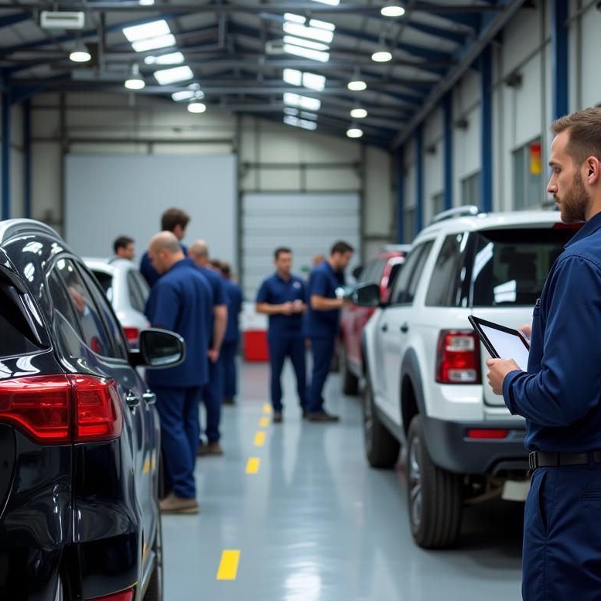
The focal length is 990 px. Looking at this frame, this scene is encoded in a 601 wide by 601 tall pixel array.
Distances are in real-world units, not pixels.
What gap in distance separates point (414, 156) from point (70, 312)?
25.2m

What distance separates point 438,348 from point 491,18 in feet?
42.6

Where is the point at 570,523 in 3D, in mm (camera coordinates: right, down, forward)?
(651, 537, 2378)

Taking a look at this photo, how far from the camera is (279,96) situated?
27.4 meters

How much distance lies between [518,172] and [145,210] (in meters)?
13.7

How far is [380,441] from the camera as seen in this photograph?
8.65 metres

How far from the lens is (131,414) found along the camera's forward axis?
3.54 m

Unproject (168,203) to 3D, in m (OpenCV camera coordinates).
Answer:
(-3.78, -2.79, 28.39)

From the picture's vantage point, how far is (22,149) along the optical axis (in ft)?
93.4

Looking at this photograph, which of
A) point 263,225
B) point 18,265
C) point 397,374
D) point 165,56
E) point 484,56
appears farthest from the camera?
point 263,225

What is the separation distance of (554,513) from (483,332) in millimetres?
551

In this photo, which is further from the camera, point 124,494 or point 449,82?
point 449,82

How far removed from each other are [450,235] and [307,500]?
269 centimetres

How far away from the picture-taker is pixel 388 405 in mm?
7376

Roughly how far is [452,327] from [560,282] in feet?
9.87

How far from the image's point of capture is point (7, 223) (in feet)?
9.74

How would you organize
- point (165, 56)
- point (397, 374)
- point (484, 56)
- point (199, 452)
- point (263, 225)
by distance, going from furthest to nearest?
point (263, 225), point (165, 56), point (484, 56), point (199, 452), point (397, 374)

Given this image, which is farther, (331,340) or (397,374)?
(331,340)

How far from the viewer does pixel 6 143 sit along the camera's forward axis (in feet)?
85.5

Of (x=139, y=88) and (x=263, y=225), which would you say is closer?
(x=139, y=88)

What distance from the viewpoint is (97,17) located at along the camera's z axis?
20.6m

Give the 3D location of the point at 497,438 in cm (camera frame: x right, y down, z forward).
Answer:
(105, 73, 523)

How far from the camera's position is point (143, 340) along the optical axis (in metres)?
4.50
